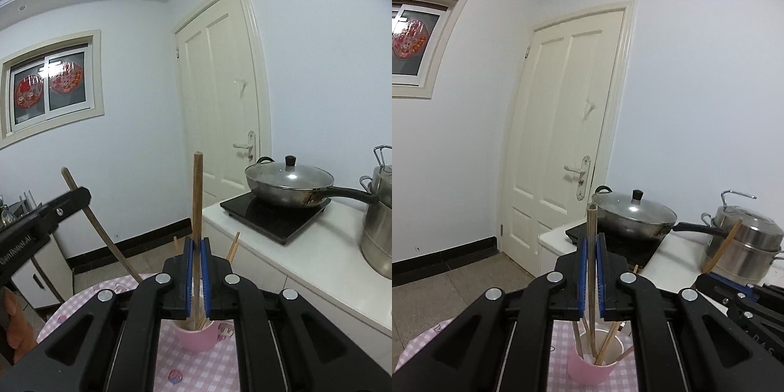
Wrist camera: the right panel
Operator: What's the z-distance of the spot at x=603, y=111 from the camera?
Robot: 99.1cm.
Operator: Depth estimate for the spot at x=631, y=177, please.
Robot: 96.0cm.
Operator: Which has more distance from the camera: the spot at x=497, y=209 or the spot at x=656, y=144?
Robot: The spot at x=497, y=209.
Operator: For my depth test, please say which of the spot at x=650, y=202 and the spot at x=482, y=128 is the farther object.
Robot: The spot at x=482, y=128.
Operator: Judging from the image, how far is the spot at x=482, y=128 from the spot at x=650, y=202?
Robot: 133.3cm.
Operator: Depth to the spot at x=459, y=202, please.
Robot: 134.5cm.
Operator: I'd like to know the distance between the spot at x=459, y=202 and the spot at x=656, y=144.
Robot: 145.8cm.
